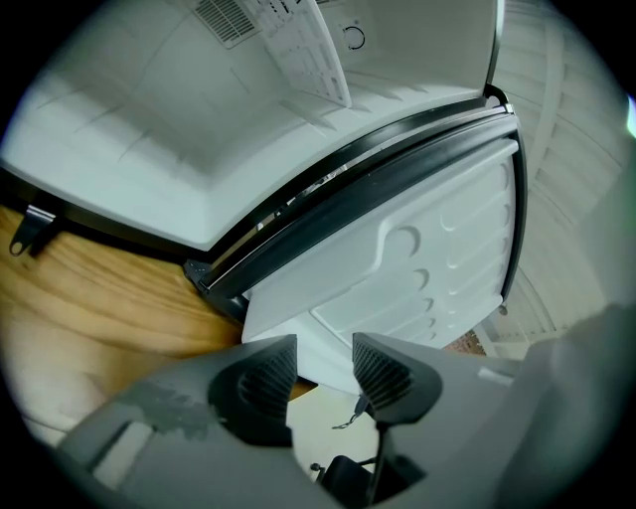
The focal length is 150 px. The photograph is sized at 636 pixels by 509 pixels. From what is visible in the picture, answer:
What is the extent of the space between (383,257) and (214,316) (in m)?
0.212

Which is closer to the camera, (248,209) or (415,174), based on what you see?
(415,174)

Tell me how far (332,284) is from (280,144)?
0.148 metres

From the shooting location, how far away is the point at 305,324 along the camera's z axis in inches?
7.01

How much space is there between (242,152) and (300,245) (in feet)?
0.495

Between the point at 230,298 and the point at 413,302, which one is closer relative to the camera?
the point at 230,298

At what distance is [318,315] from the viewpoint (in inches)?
6.98

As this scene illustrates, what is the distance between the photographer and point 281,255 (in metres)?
0.126

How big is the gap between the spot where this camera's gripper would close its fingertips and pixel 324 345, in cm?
11.7

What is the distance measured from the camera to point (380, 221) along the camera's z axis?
0.352 ft

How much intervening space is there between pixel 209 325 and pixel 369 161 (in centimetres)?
23.8

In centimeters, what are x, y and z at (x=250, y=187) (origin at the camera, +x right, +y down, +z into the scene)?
(-7.2, -7.1, 13.2)

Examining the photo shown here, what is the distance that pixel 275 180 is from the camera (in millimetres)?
124

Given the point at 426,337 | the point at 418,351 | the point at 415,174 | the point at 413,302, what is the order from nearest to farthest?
the point at 418,351 → the point at 415,174 → the point at 413,302 → the point at 426,337

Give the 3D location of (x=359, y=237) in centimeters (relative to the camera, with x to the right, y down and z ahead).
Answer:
(2.7, -1.6, 10.9)

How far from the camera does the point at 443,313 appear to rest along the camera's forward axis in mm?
212

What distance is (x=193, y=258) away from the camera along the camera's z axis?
14.8cm

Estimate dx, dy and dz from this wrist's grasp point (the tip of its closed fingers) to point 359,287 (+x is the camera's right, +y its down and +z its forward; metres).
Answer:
(0.032, -0.021, 0.052)

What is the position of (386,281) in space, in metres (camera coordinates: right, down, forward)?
(0.071, 0.026, 0.162)

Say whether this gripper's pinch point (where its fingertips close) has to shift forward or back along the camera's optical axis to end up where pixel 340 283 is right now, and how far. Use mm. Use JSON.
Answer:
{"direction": "back", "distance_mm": 24}

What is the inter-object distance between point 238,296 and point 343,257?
0.394ft

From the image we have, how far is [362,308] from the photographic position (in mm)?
179

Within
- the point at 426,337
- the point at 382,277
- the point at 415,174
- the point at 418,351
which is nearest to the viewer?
the point at 418,351

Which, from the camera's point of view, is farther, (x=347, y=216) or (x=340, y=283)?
(x=347, y=216)

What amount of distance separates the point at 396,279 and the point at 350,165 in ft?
0.432

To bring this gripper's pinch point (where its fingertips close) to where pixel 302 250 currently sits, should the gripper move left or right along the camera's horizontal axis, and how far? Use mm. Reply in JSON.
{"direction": "left", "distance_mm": 26}

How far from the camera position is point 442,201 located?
4.74 inches
